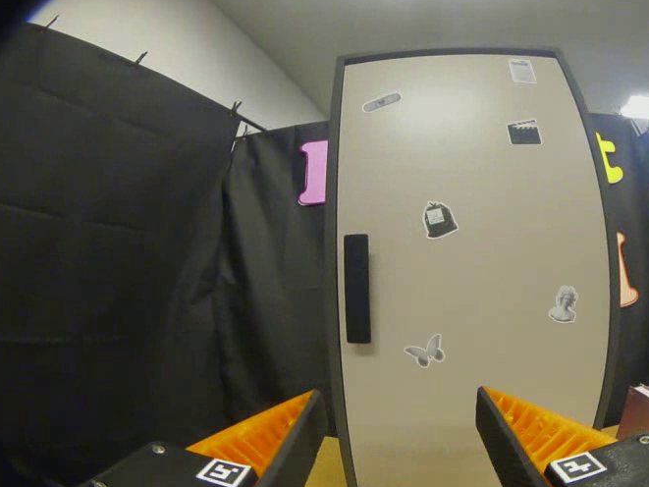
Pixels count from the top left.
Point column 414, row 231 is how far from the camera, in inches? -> ~14.6 inches
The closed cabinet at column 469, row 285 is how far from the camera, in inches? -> ~13.3 inches
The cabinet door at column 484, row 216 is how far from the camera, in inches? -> ~13.4 inches
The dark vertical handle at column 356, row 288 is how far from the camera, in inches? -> ~14.8 inches
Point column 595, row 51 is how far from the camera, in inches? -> ~56.4 inches
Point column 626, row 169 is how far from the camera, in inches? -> ~34.2 inches
